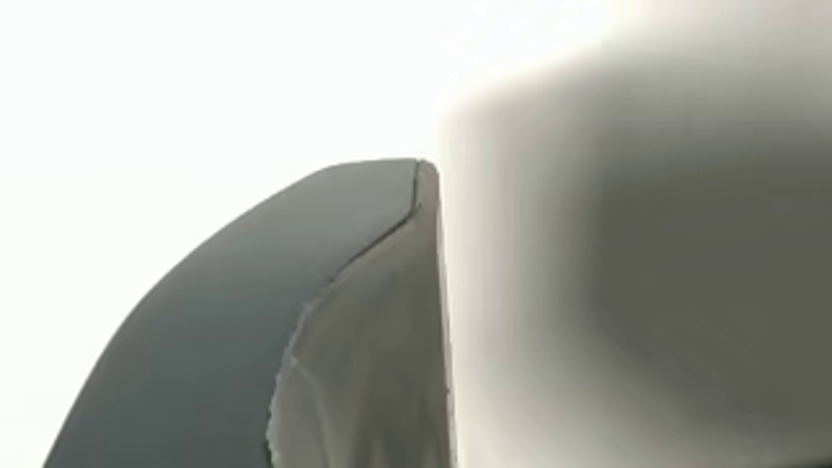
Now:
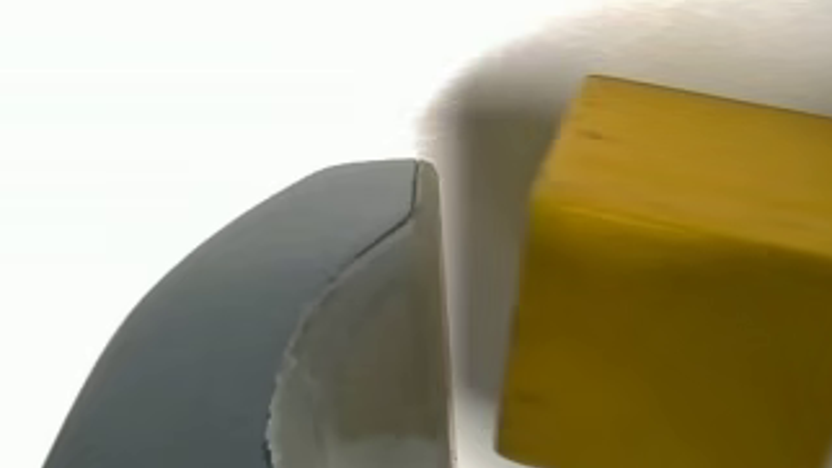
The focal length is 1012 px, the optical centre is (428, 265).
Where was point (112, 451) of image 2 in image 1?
on the gripper
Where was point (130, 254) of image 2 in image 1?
out of view
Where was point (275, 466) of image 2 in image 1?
on the gripper
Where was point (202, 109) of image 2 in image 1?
out of view
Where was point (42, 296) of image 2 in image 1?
out of view
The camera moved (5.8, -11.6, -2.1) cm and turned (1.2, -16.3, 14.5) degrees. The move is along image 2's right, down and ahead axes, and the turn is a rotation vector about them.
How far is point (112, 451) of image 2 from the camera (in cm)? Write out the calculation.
Match in image 1: it moves with the camera, so can't triangulate
Depth by eye ≈ 8.0 cm
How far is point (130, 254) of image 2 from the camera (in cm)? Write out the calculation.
Match in image 1: out of view, so can't triangulate
Depth by eye ≈ 18.4 cm
